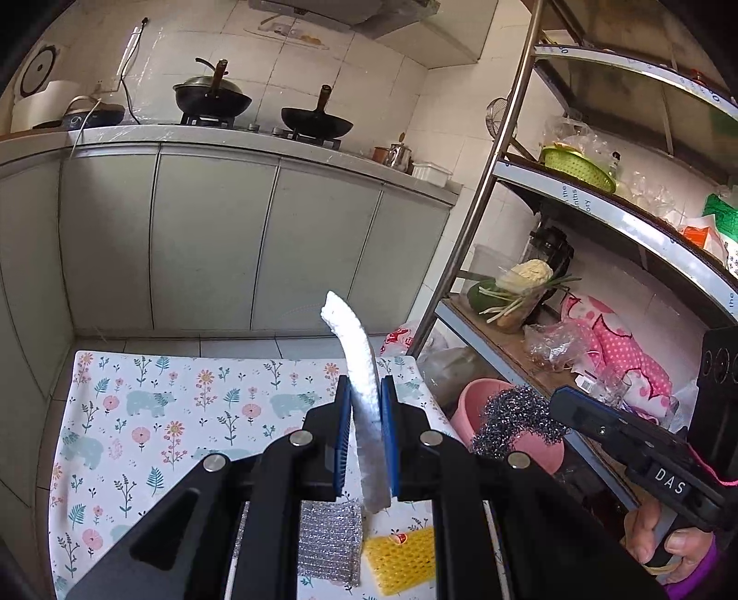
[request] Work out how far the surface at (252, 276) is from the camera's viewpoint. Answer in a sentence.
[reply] The range from the camera to the surface at (252, 276) is 944 mm.
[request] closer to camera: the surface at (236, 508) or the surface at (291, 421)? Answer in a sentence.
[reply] In this photo, of the surface at (236, 508) and the surface at (291, 421), the one closer to the camera is the surface at (236, 508).
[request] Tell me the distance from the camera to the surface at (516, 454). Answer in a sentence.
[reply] The surface at (516, 454) sits 67 mm from the camera.
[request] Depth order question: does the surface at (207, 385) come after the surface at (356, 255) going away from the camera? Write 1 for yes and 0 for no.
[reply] 0
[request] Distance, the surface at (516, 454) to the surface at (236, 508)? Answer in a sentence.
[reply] The Euclidean distance from the surface at (516, 454) to the surface at (236, 508) measures 82 mm.
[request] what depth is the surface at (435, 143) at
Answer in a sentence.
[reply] The camera is separated from the surface at (435, 143) by 1239 mm.
